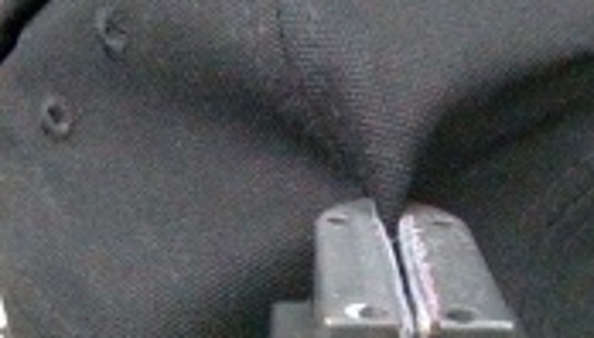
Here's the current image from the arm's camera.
How far is pixel (66, 138) from me, looking through this camera? 14.2 centimetres
How far is pixel (121, 124) from me, looking through this camera? 13.4 centimetres
How far is pixel (66, 298) from me, looking through this camera? 13.8 centimetres
How far is pixel (476, 288) from me, looking through this camera? 8.4 centimetres
